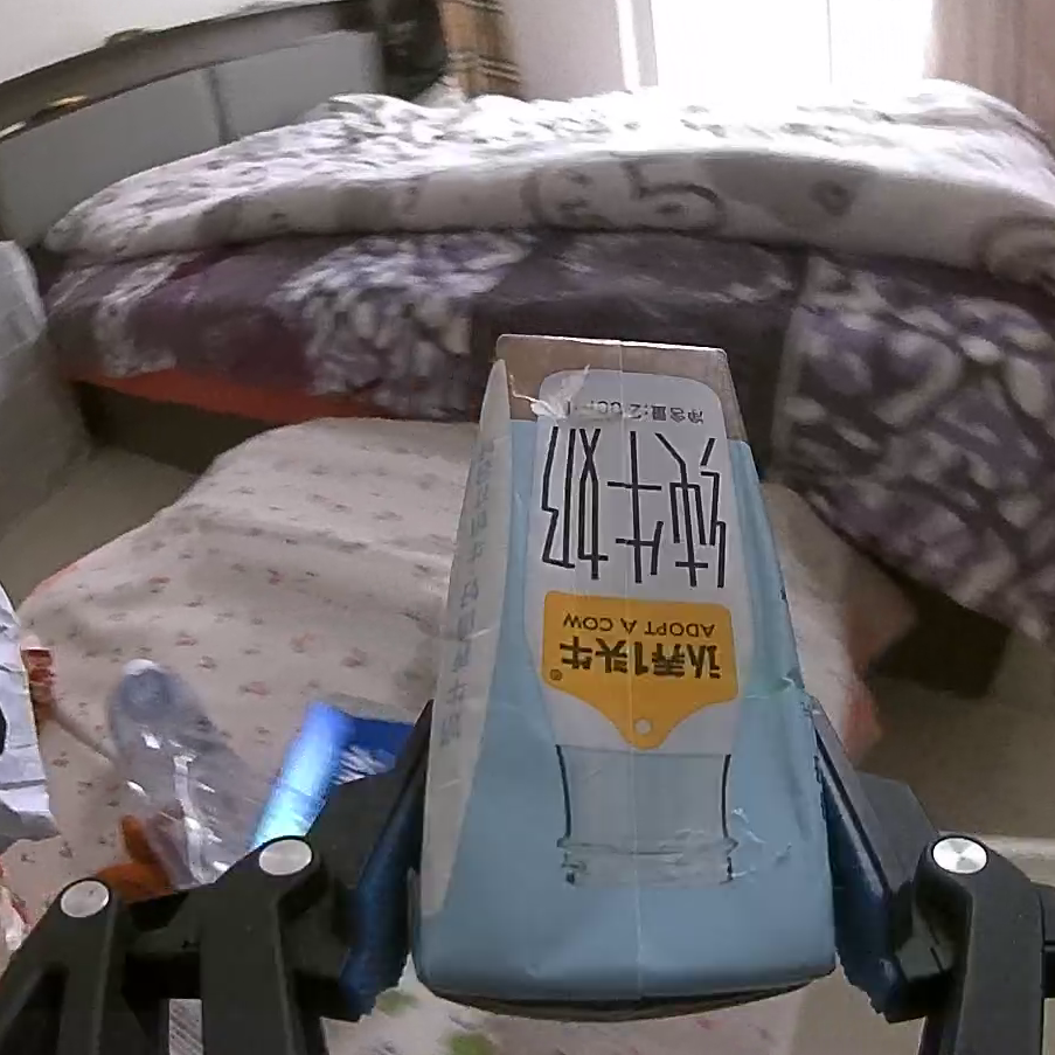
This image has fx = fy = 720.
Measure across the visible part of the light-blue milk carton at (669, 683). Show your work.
Physical span ≈ 5.0 cm
Edge pixels: (440, 668), (804, 693)
Span in pixels = sqrt((804 - 440)^2 + (693 - 668)^2) = 365 px
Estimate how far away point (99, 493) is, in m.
1.106
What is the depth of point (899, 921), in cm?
6.9
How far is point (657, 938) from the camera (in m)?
0.074
